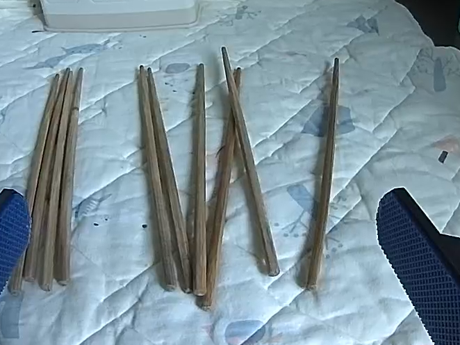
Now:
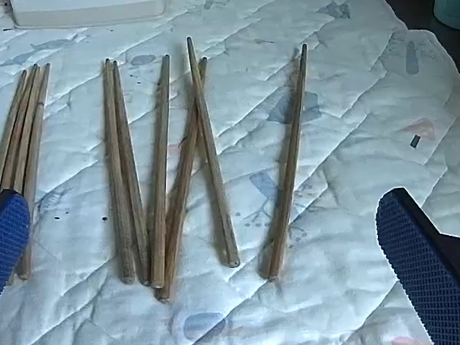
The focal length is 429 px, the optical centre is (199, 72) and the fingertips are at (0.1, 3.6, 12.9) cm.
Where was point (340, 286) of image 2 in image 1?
[374, 296]
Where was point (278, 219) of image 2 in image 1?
[315, 230]
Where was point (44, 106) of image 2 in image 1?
[78, 110]
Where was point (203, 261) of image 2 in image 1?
[243, 270]
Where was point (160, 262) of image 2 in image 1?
[202, 270]
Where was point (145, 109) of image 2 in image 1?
[181, 117]
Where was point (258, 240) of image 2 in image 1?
[296, 250]
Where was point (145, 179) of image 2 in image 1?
[184, 188]
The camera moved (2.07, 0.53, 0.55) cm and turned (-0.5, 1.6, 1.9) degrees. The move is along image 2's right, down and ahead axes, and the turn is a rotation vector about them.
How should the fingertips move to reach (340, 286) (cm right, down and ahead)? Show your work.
In image 1: (374, 296)
Lens distortion: too large to triangulate
Depth: about 20.3 cm
Right of the camera: about 7.7 cm
Down from the camera: about 11.6 cm
Offset = (right, down, depth) - fingertips = (7.7, 11.6, 20.3) - (0.1, 3.6, 12.9) = (7.6, 8.0, 7.4) cm
Between the fingers? no
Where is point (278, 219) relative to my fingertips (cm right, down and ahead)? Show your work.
In image 1: (315, 230)
Lens distortion: too large to triangulate
Depth: about 24.6 cm
Right of the camera: about 4.8 cm
Down from the camera: about 8.9 cm
Offset = (right, down, depth) - fingertips = (4.8, 8.9, 24.6) - (0.1, 3.6, 12.9) = (4.7, 5.3, 11.7) cm
Between the fingers? no
